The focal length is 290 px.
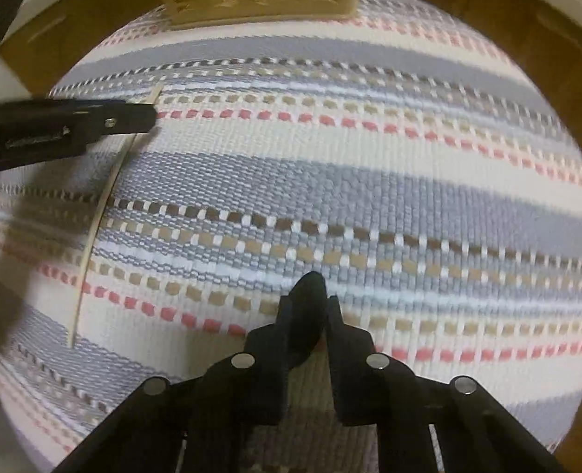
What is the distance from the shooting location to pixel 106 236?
144mm

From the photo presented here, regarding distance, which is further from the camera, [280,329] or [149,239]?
[149,239]

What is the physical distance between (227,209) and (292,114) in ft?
0.226

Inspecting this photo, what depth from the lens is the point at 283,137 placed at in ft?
0.502

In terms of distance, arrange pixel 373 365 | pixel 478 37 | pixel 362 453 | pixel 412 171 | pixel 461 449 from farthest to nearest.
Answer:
pixel 478 37
pixel 412 171
pixel 362 453
pixel 373 365
pixel 461 449

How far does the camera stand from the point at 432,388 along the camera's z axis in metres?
0.064

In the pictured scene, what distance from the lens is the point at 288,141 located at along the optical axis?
152 mm

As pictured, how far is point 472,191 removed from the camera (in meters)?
0.135

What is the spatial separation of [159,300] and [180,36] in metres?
0.232

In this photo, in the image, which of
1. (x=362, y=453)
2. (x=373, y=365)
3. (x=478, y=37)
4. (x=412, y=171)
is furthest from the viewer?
(x=478, y=37)

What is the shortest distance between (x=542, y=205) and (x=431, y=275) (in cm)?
10.0

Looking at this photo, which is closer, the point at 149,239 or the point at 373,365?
the point at 373,365

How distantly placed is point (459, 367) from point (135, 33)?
400 mm

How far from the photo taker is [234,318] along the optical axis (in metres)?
0.125

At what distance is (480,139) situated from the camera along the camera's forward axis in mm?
144

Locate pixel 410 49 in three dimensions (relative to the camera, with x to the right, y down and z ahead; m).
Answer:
(0.091, -0.147, 0.174)

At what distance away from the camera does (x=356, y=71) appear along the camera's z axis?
0.168 m

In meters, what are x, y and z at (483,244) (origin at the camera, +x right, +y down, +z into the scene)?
(0.100, 0.004, 0.125)

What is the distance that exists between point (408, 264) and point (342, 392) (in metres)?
0.077

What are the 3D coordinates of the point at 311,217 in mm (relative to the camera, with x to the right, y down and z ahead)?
(10, -9, 137)

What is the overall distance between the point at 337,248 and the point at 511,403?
0.128m

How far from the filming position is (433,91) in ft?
0.519

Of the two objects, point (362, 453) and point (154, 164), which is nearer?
point (362, 453)
